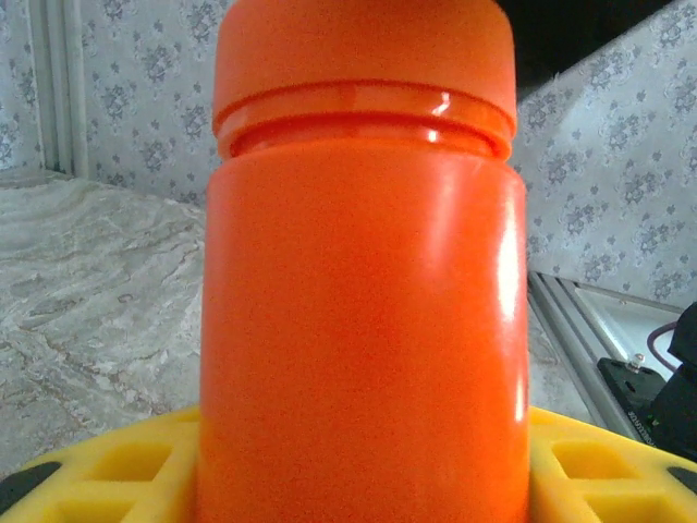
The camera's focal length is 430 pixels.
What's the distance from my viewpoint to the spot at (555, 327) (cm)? Around 53.0 centimeters
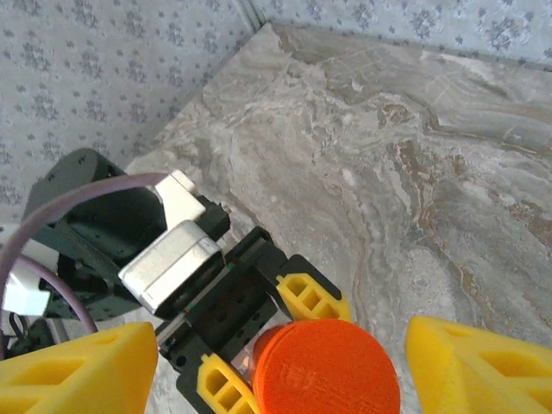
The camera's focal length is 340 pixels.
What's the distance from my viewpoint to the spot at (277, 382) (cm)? Around 11.7 centimeters
